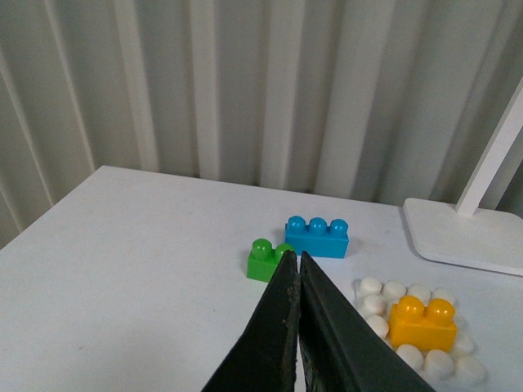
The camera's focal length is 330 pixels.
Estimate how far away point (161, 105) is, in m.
0.666
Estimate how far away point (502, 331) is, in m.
0.411
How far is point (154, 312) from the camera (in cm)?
41.0
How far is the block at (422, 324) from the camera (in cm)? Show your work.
Actual size ~ 5.0 cm
Opposite edges: (420, 349), (424, 305)
Size in pixels = sqrt((424 - 420)**2 + (349 - 305)**2) = 44 px
Depth = focal length * actual size / size in pixels = 330 * 5.0 / 44 = 37.5 cm
